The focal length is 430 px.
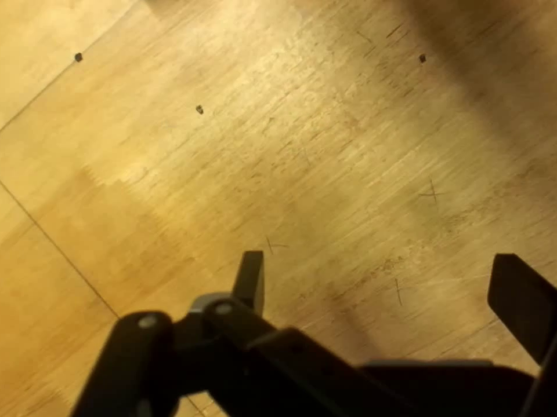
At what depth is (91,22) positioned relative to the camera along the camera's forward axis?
28.3cm

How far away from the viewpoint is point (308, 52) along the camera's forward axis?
0.871ft

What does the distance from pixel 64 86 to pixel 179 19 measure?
0.294 ft

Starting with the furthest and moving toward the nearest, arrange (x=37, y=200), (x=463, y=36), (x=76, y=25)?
(x=37, y=200), (x=76, y=25), (x=463, y=36)

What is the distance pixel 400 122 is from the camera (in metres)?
0.263

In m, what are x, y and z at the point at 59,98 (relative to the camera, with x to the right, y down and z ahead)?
(-0.146, -0.074, 0.293)

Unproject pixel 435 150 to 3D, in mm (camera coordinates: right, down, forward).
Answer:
(98, -36, 263)

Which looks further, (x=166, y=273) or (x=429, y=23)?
(x=166, y=273)

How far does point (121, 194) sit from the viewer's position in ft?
0.971

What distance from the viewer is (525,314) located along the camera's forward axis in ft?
0.433

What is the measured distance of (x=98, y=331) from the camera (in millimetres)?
312

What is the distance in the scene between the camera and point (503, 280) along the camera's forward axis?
14.7 centimetres

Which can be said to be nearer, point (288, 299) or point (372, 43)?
point (372, 43)

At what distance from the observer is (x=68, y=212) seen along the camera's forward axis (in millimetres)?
303

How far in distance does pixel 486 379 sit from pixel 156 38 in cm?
26.8

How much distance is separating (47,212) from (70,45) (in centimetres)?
11.4

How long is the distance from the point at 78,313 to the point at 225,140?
6.51 inches

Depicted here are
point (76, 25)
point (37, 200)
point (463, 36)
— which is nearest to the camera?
point (463, 36)

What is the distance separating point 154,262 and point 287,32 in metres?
0.177

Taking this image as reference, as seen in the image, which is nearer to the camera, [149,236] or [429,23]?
[429,23]

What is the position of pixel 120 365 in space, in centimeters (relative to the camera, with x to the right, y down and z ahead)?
(-3.4, 3.4, 9.3)

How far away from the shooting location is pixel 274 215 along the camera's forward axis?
0.283 meters

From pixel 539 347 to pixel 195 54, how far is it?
24.5 centimetres
